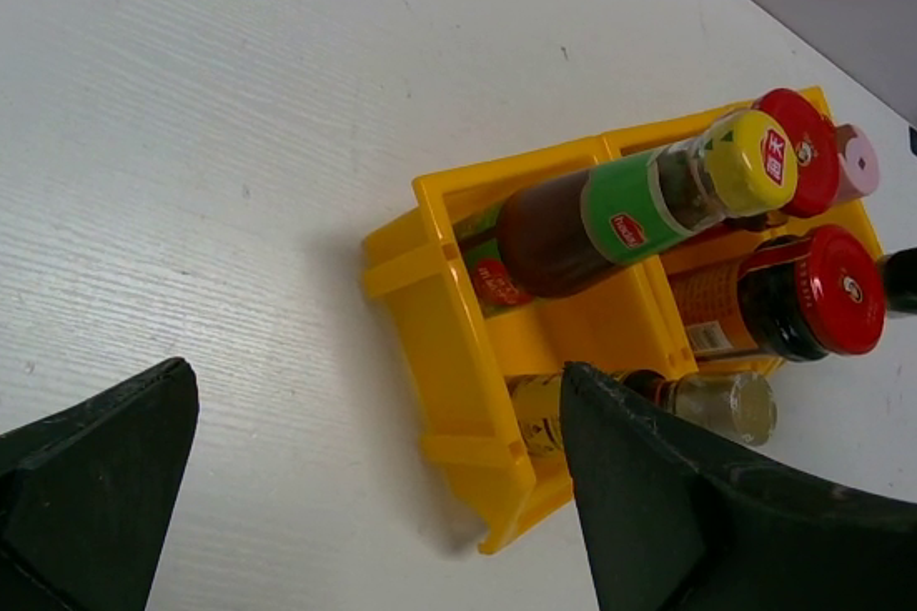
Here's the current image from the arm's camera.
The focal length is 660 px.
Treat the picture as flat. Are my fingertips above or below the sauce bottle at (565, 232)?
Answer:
below
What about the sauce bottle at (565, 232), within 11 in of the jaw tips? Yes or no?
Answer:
yes
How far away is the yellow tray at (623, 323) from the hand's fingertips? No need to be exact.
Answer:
roughly 9 in
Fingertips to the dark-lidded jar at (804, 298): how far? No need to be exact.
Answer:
roughly 10 in
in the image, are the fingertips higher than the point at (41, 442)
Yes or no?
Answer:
yes
